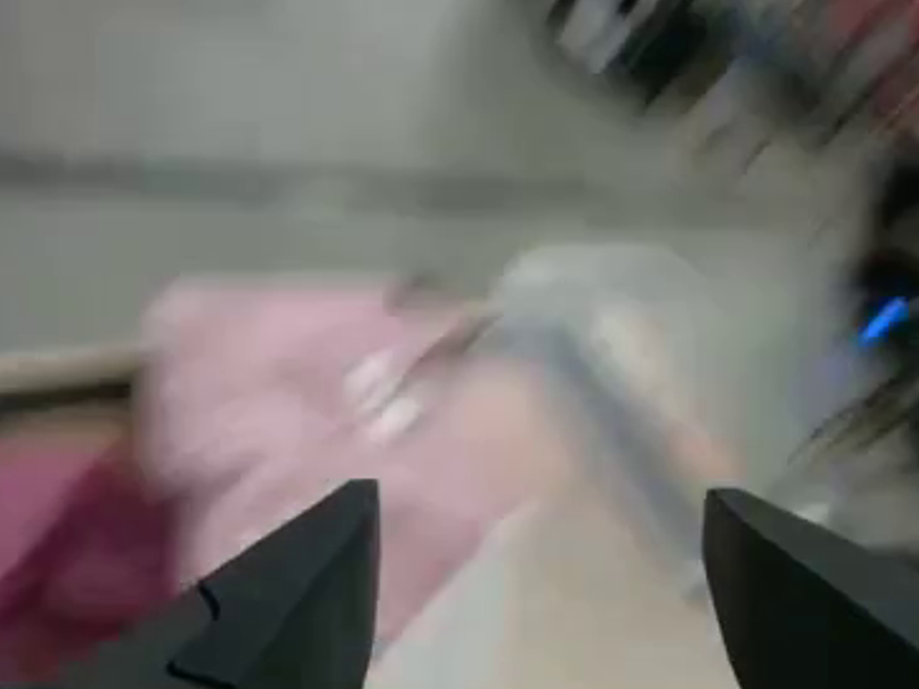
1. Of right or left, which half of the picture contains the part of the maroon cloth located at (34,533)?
Left.
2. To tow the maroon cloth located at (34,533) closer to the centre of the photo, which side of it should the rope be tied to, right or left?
Right.
